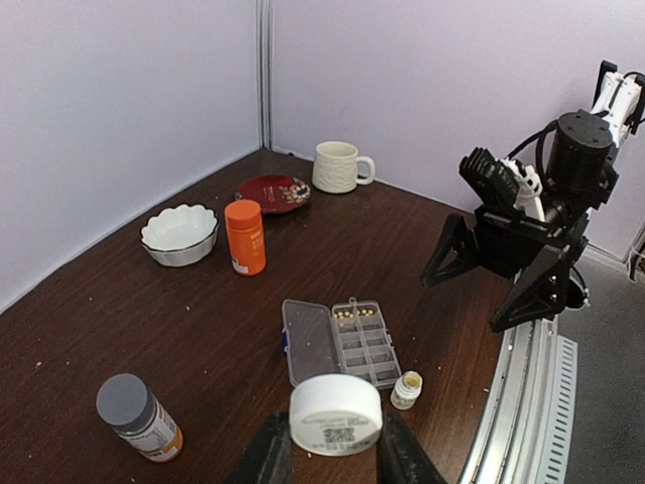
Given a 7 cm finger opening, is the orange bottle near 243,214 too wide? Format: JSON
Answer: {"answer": false}
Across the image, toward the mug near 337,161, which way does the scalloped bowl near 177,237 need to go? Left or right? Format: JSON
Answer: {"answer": "right"}
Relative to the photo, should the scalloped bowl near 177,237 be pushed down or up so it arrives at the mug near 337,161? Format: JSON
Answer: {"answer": "up"}
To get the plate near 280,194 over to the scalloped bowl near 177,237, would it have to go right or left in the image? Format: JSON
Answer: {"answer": "left"}
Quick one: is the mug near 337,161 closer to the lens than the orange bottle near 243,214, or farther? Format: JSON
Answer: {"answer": "farther"}
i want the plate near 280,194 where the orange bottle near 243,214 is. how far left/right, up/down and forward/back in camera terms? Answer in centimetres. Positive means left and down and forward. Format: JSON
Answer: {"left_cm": 1.5, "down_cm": 6.9, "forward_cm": -24.3}
